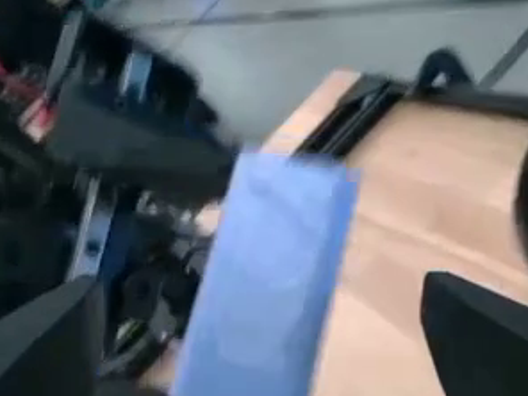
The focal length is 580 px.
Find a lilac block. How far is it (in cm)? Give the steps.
Pixel: (272, 291)
Opposite edges: (203, 270), (331, 303)
Apparent span = sqrt((331 - 203)**2 + (303 - 270)**2) = 132 px
Actual span ~ 2.8 cm
Distance from the camera = focal length * actual span / apparent span = 580 * 2.8 / 132 = 12.3 cm
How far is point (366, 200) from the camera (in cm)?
64.3
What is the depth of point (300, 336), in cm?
12.0
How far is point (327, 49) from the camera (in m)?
3.04
